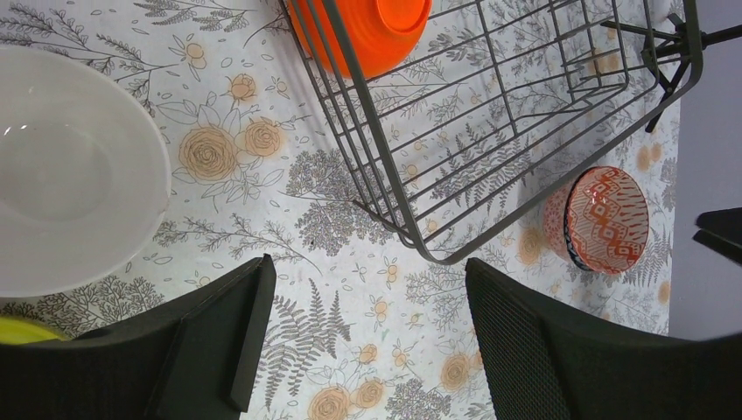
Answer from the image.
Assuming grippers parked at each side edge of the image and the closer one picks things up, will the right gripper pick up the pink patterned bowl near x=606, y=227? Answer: Yes
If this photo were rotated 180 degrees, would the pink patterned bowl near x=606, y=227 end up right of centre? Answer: No
